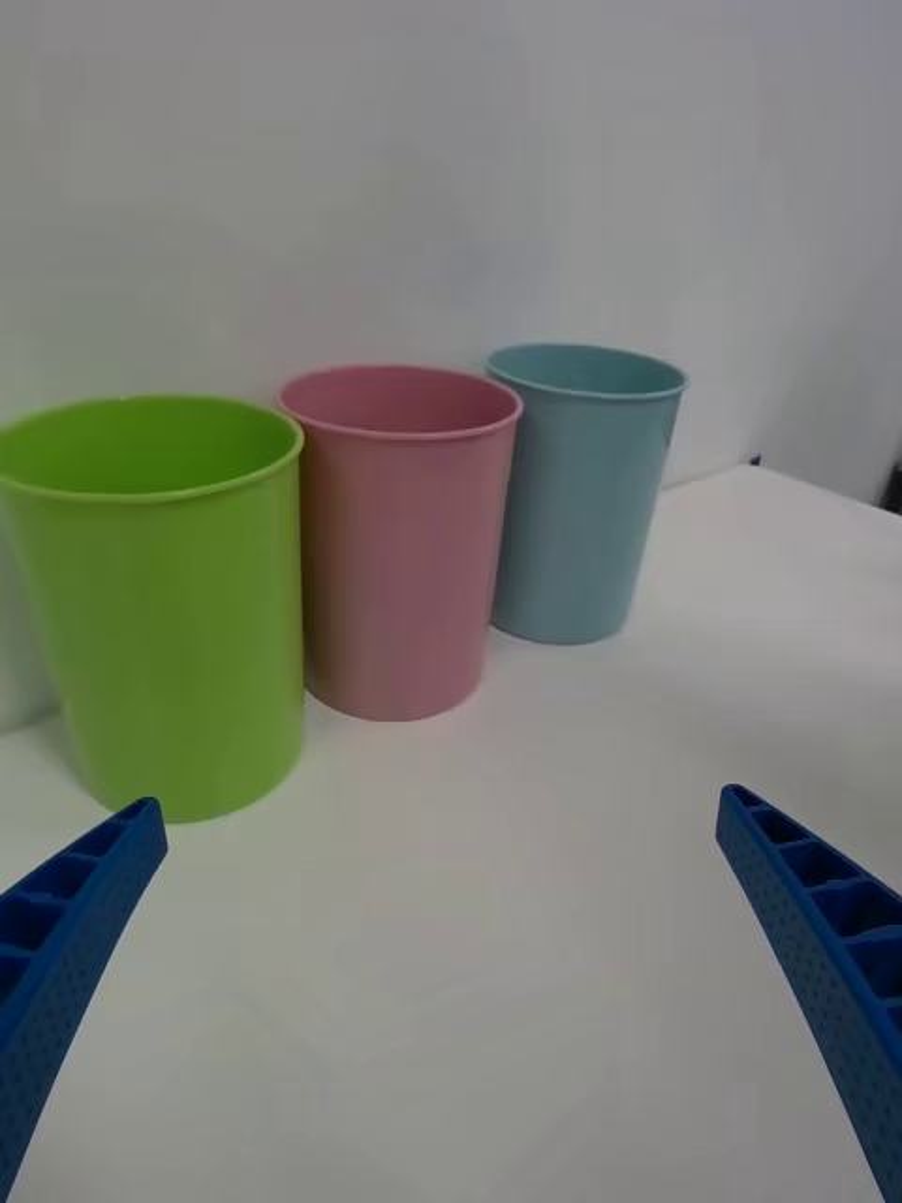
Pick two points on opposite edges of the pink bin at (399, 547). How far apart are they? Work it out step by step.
Physical size ≈ 26.9 cm
Edges: (400, 365), (400, 720)
Size in the image = 720 - 365 = 355 px
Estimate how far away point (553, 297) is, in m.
0.67
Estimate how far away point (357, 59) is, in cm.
47.0
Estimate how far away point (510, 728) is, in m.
0.56
